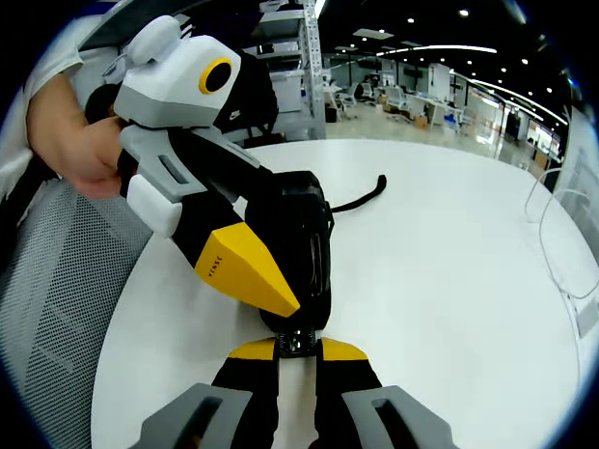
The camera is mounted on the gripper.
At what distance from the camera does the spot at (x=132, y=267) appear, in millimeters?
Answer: 202 mm.
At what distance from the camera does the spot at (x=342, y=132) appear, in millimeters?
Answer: 2919 mm.
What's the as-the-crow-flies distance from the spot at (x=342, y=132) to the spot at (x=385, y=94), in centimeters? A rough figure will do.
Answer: 238 cm.
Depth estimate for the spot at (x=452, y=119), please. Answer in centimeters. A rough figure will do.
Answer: 309 cm.
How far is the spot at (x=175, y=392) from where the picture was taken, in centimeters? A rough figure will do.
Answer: 9 cm.
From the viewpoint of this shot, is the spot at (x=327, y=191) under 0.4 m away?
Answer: Yes.
